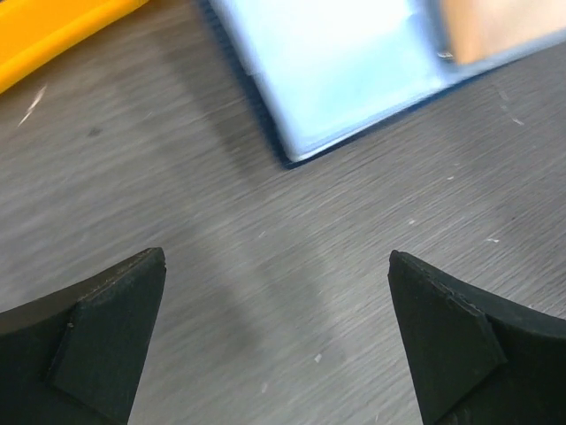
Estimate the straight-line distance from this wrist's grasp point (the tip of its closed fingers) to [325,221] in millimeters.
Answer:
95

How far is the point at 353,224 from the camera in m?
0.242

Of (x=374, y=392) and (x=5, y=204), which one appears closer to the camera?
(x=5, y=204)

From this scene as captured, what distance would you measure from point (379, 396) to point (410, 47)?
0.624ft

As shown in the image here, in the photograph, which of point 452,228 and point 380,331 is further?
point 452,228

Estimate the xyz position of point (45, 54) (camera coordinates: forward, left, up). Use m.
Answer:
(0.188, 0.118, 0.078)

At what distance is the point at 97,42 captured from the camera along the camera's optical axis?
0.227 meters

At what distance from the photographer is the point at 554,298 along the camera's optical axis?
0.266 m

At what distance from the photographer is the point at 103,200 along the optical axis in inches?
8.30

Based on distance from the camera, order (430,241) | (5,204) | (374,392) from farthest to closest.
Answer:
(430,241), (374,392), (5,204)

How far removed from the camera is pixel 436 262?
0.250 m

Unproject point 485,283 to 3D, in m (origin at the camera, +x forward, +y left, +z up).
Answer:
(0.256, -0.137, -0.048)

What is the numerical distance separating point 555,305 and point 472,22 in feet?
0.717

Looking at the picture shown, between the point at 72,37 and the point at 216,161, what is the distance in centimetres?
9.6

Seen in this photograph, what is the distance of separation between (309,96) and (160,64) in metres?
0.128

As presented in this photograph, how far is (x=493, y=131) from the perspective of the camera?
282 millimetres

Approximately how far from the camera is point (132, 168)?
21.8 centimetres

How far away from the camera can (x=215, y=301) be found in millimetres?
214

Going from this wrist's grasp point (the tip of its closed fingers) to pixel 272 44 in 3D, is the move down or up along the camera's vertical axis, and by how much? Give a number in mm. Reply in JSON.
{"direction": "up", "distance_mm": 82}

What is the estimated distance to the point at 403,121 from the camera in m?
0.265

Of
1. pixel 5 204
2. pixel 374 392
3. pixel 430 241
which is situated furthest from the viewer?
pixel 430 241

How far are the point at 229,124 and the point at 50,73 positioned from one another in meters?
0.105

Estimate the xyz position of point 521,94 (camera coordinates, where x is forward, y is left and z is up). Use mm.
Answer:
(295, -185, 92)

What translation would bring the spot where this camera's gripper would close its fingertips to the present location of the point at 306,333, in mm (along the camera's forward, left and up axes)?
(73, -17, -52)

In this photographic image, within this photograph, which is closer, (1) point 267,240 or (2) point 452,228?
(1) point 267,240

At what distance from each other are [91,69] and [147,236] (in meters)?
0.105

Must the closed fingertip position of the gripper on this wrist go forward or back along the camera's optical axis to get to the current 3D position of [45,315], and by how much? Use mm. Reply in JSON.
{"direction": "back", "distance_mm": 66}
